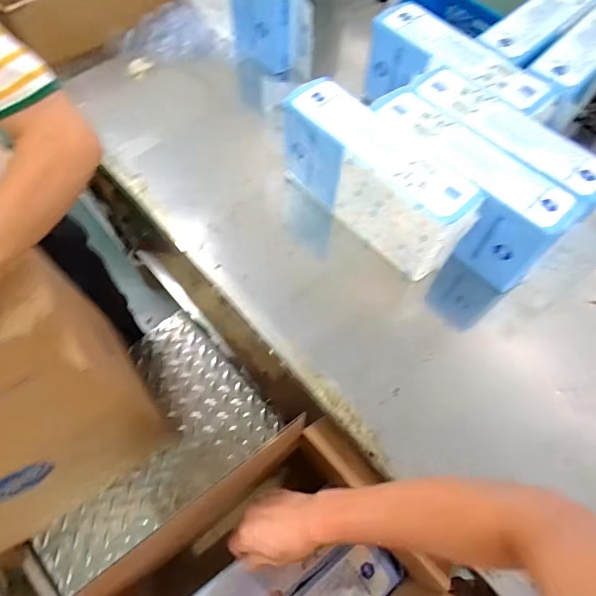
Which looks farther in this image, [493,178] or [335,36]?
[335,36]

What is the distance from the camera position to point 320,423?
62.3cm

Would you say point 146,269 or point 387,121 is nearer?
point 387,121

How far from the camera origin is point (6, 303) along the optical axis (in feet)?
1.807

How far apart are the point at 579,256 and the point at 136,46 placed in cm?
93.0

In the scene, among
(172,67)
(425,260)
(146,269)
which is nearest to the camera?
(425,260)

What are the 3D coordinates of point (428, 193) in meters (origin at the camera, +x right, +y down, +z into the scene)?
(0.177, -0.142, 0.579)

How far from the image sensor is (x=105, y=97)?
805 millimetres

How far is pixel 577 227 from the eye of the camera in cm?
60.4

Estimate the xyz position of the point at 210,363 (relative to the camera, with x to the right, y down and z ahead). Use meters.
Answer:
(-0.195, 0.147, 0.958)

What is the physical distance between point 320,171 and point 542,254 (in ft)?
1.154

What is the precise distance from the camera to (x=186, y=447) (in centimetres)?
89.6

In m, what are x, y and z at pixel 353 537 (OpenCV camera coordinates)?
(0.057, 0.245, 0.437)

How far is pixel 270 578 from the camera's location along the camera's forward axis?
646 mm

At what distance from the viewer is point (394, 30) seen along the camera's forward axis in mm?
752

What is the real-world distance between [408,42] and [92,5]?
63.7 cm

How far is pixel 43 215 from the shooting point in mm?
476

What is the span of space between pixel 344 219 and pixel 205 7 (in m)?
0.617

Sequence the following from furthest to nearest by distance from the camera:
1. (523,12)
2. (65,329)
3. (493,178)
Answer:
(523,12), (493,178), (65,329)

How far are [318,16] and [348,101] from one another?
97.6cm

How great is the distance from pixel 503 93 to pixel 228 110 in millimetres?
516

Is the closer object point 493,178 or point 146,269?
point 493,178

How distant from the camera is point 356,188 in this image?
0.645m
